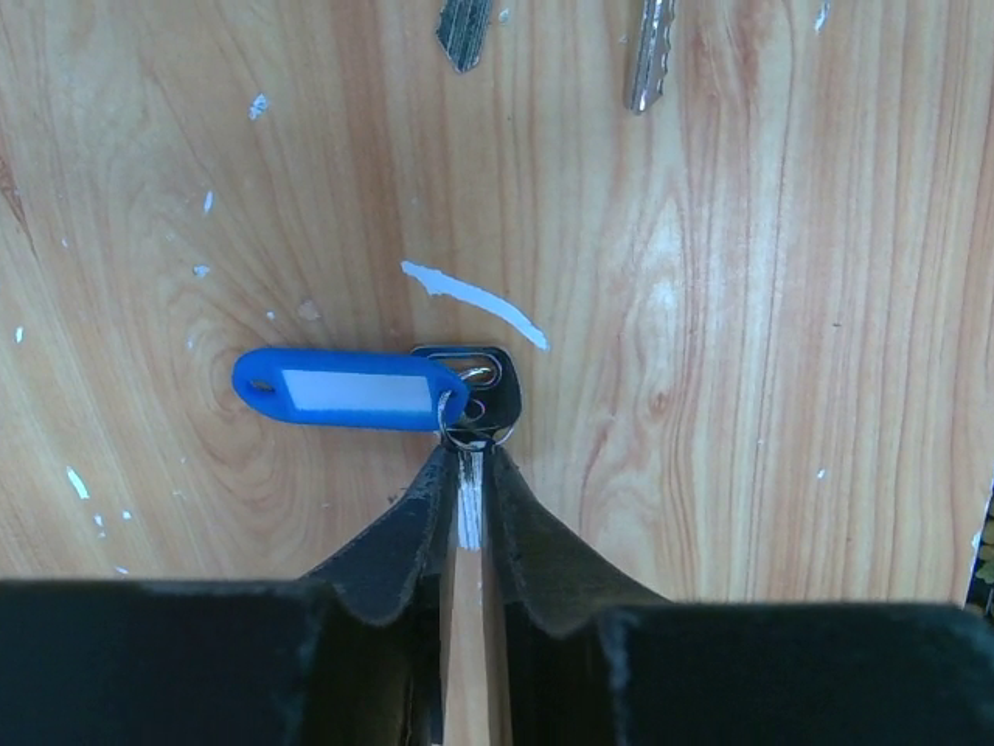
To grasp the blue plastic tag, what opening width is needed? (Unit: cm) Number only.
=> 1.6
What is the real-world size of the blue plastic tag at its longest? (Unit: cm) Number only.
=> 5.0
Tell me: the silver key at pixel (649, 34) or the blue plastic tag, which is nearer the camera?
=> silver key
